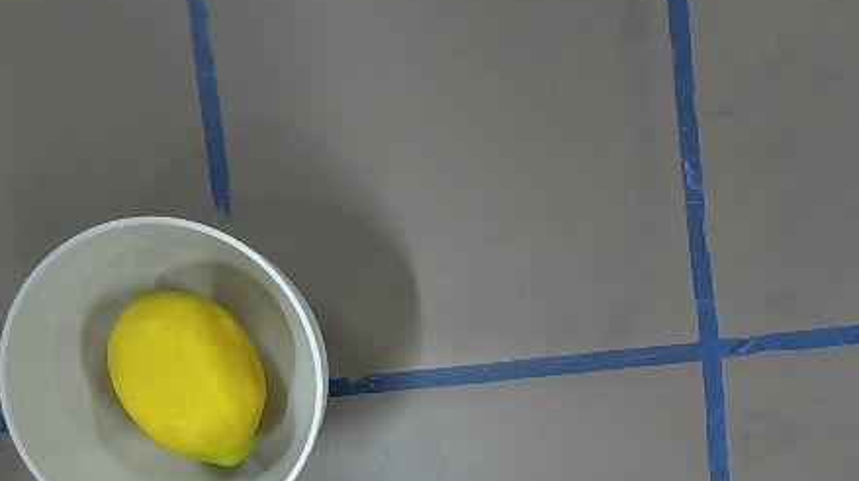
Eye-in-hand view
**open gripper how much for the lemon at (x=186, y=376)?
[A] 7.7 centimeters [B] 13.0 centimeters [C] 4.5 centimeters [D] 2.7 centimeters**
[A] 7.7 centimeters

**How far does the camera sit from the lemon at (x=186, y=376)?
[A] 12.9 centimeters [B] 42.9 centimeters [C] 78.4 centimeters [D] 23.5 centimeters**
[B] 42.9 centimeters

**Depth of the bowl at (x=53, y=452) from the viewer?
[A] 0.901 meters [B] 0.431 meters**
[B] 0.431 meters

